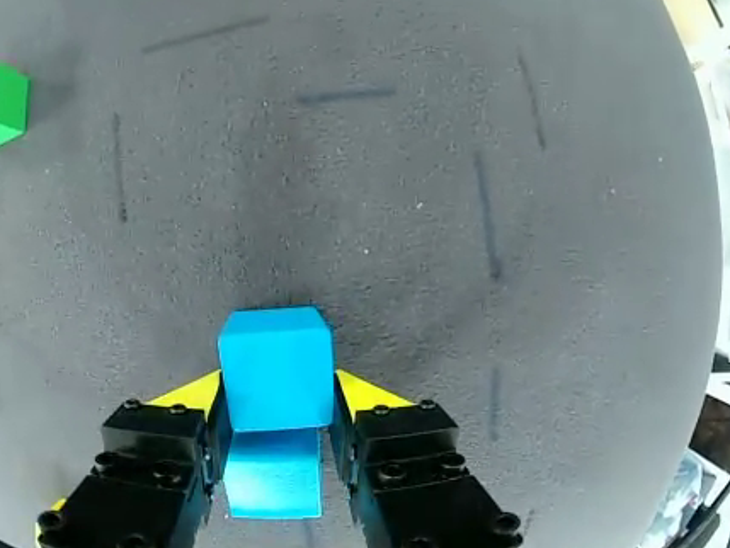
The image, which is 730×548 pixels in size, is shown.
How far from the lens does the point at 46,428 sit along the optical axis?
11.0 centimetres

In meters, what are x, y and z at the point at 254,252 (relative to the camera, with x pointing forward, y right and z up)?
(0.114, -0.036, 0.007)

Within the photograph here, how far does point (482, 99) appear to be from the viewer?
117 mm

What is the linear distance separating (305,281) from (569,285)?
10.5 centimetres

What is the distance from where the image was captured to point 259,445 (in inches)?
3.70

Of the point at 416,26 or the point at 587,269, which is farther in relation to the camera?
the point at 587,269

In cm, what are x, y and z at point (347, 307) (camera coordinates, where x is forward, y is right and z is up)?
(12.0, -0.6, -1.1)

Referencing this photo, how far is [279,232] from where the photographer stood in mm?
114

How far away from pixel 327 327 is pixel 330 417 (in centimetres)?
2.5

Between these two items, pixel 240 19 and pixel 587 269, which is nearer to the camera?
pixel 240 19

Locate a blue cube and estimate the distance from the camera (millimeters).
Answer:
[278, 365], 87 millimeters

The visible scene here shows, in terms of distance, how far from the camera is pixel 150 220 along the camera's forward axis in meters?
0.108

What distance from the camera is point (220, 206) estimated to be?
111mm

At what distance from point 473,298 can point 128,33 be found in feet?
0.556

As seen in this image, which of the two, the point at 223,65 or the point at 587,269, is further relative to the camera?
the point at 587,269

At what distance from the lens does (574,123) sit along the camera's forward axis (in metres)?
0.124

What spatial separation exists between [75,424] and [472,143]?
0.660 feet

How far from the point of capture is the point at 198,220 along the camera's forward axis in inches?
4.33
